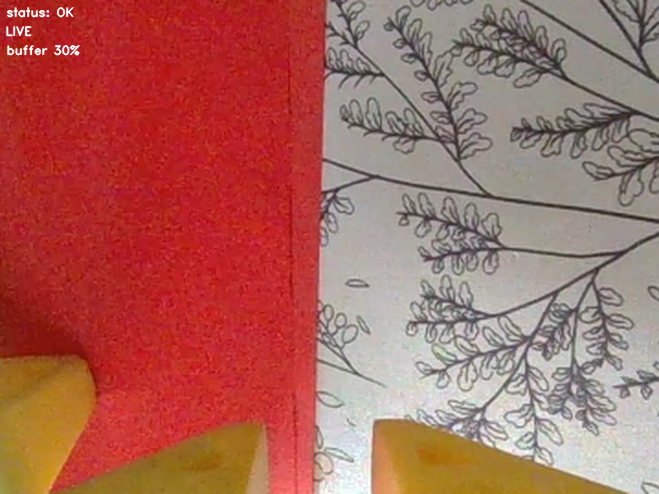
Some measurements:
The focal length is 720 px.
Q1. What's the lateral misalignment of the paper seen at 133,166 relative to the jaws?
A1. The left-right offset of the paper seen at 133,166 with respect to the end effector is 39 mm left.

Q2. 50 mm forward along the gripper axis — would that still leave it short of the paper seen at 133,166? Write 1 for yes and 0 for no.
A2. 1

